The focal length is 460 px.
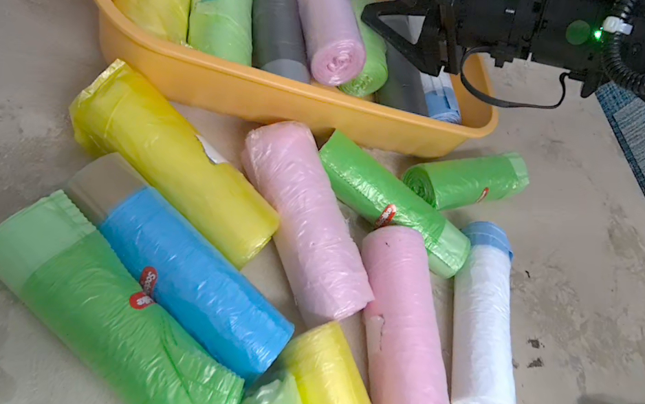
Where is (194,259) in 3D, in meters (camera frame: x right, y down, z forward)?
(-0.070, 0.030, 0.264)

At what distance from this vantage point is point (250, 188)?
303 mm

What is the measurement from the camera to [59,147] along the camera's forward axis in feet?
1.002

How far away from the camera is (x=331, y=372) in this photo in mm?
273

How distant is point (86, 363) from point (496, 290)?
0.284m

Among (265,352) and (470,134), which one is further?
(470,134)

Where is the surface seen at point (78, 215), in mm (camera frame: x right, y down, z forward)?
(-127, 6, 252)

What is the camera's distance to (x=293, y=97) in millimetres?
326

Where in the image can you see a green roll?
[366,74]

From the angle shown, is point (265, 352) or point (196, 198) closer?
point (265, 352)

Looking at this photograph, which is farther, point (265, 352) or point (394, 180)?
point (394, 180)

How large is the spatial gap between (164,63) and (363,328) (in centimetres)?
21.6

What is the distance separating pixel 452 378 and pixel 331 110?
0.214 m

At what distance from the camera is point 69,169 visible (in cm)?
30.1

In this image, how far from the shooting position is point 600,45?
287mm

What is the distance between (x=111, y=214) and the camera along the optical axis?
259 mm

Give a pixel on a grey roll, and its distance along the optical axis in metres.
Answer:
[280, 12], 0.369 metres

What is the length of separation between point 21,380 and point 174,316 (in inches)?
2.97

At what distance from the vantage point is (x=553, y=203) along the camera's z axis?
527 mm
